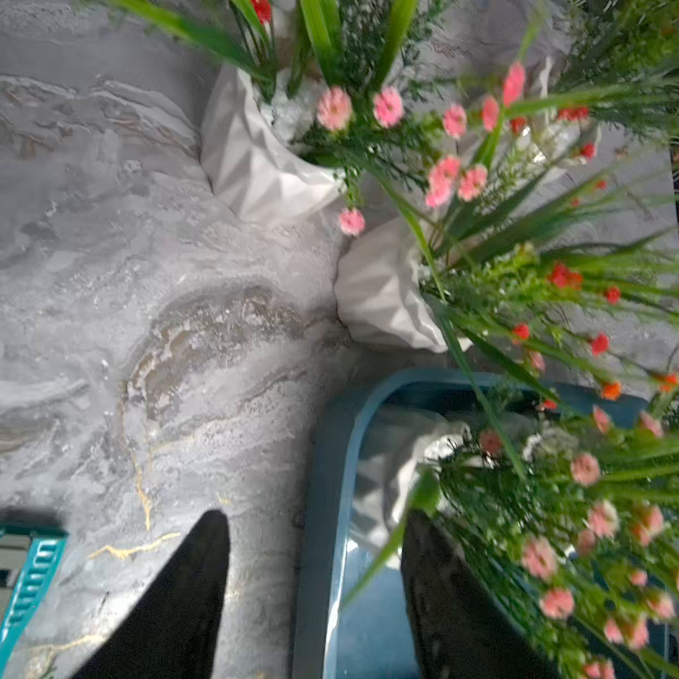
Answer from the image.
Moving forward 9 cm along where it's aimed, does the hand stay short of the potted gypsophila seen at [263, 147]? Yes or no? Yes
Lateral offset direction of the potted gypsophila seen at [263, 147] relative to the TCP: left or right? Left
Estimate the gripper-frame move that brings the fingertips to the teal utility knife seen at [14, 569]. 14.0 cm left / 8.5 cm down / 4.6 cm forward
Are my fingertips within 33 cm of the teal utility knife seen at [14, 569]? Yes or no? Yes
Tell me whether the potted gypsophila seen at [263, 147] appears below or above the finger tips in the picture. Above
